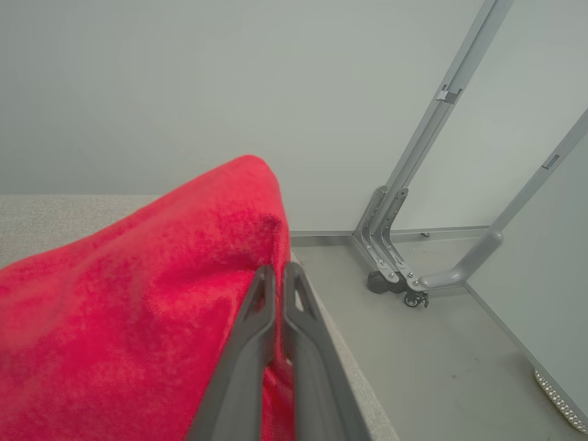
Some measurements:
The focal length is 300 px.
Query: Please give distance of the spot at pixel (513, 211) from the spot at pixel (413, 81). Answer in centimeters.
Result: 37.7 centimeters.
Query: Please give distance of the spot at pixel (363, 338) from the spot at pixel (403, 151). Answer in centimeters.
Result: 48.4 centimeters.
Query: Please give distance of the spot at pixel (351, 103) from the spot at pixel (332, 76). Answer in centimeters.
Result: 7.7 centimeters.
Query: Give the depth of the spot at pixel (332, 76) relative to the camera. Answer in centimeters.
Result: 62.6 centimeters.
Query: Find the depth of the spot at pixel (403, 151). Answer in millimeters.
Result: 819 millimeters.
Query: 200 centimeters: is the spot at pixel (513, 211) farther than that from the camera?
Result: Nope.
